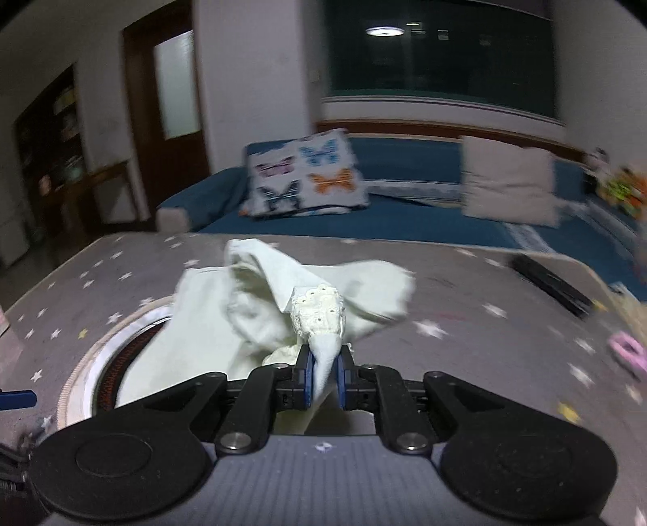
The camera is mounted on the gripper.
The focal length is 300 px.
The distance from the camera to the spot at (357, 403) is 0.09m.
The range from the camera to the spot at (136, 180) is 2.31m.
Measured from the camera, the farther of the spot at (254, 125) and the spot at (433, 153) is the spot at (254, 125).
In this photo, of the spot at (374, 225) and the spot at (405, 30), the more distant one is the spot at (405, 30).
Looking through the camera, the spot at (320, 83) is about 1.98m away.
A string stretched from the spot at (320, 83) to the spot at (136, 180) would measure 1.88m.
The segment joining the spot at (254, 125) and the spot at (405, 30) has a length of 1.53m.
